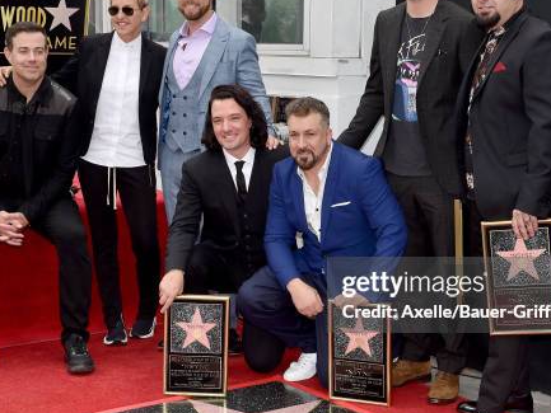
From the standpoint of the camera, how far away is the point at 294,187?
4.32m

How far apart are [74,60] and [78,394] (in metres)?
1.63

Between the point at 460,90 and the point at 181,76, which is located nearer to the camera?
the point at 460,90

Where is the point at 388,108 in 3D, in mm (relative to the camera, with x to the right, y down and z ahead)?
(468, -405, 4226)

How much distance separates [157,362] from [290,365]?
2.06 ft

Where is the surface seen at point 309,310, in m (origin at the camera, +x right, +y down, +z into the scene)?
(0.14, 0.43, 4.21)

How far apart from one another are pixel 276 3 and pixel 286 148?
158 centimetres

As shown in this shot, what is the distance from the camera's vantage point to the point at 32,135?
4643mm

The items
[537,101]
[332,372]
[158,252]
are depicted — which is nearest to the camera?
[537,101]

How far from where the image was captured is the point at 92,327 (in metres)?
5.30

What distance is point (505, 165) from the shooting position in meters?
3.67

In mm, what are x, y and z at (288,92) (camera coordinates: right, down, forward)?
(70, -632, 5632)

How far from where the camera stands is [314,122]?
4.12 meters

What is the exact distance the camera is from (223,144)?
4.46m

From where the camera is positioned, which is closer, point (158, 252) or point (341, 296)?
point (341, 296)

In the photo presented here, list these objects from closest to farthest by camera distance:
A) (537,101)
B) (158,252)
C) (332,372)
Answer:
(537,101) → (332,372) → (158,252)

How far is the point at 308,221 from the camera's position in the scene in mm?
4355

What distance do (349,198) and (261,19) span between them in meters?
2.16

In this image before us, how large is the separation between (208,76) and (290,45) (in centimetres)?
118

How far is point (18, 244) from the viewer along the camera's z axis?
15.0ft

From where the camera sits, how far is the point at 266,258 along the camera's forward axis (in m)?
4.58

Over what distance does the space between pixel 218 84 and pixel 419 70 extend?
1018 mm
